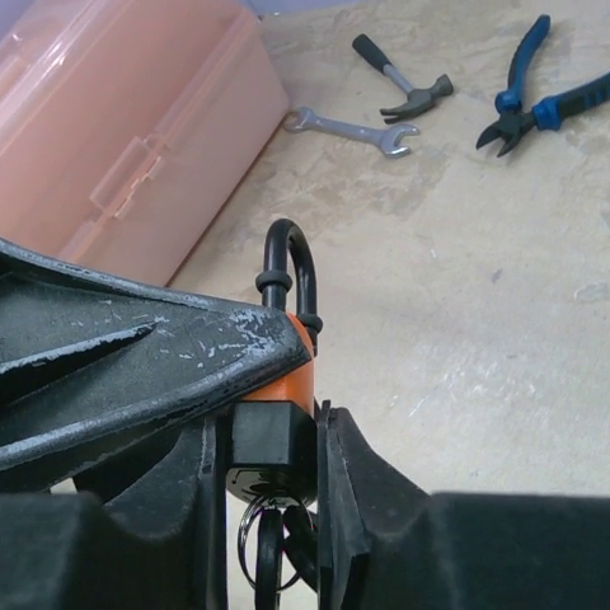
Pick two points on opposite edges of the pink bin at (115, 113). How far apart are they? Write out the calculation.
Real span ~ 25.5 cm
Opposite edges: (4, 38), (228, 196)
Apparent span = sqrt((228 - 4)**2 + (196 - 38)**2) = 274 px
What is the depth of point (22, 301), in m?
0.141
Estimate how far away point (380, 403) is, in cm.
37.6
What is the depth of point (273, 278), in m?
0.154
